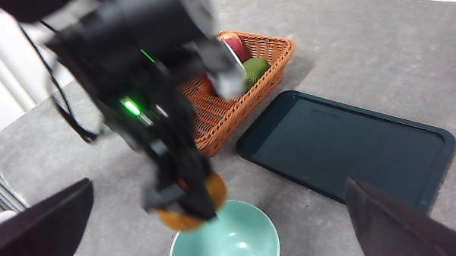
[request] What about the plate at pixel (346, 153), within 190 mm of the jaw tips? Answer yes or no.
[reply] No.
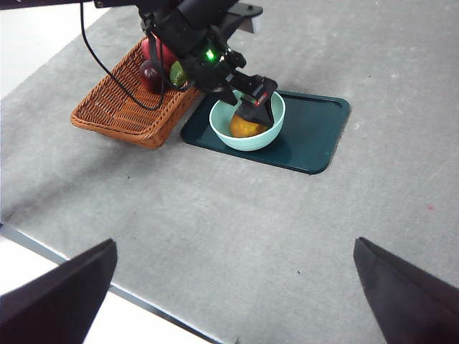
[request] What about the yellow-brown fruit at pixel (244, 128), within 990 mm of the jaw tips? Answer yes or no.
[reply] Yes.
